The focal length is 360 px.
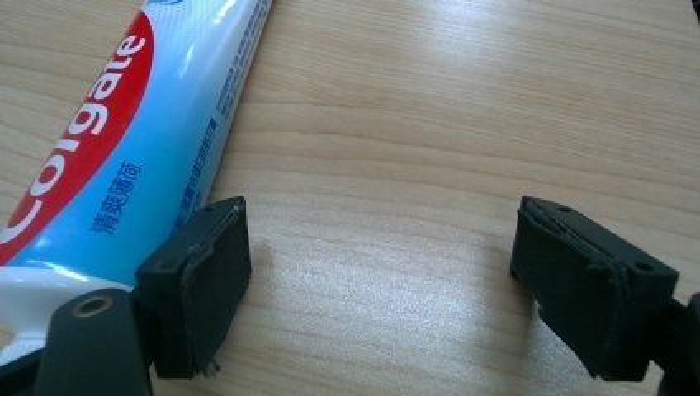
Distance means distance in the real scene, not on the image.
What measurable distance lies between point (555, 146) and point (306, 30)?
11.2 centimetres

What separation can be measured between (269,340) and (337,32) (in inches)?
5.03

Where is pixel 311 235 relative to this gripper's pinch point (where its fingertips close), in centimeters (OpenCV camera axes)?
(-2.1, 0.5, 0.0)

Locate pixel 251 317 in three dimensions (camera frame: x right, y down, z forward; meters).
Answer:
(-0.027, 0.034, 0.101)

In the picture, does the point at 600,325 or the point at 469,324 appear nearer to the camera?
the point at 600,325

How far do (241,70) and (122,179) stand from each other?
0.06 metres

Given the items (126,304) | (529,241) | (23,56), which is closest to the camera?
(126,304)

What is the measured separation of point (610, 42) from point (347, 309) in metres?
0.16

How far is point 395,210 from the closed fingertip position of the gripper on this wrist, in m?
0.008

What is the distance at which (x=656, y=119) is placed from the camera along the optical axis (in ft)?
0.44

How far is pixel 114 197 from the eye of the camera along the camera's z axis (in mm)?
81

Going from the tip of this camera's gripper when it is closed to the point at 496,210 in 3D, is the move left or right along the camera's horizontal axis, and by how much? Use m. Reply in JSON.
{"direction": "right", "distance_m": 0.039}

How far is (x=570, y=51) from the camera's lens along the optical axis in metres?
0.15

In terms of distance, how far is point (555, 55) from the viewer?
5.91 inches

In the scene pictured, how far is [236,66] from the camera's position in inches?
4.82

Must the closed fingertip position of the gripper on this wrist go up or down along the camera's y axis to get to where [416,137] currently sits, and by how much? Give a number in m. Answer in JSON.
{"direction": "up", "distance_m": 0.028}

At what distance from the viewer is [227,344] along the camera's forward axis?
9.8 cm

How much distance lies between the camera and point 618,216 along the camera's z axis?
0.12m

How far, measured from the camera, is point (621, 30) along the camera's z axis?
0.16m

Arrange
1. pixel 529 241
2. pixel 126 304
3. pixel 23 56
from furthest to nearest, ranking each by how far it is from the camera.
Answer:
pixel 23 56, pixel 529 241, pixel 126 304

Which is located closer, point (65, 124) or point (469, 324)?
point (469, 324)

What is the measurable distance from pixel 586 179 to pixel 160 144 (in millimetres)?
133

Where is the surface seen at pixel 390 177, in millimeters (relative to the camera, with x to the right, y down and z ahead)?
(14, -7, 122)

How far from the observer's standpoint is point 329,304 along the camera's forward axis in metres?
0.10

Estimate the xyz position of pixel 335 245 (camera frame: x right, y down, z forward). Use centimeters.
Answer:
(-0.4, 1.5, 11.1)

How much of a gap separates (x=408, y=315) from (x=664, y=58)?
155 mm

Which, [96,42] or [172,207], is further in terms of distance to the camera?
[96,42]
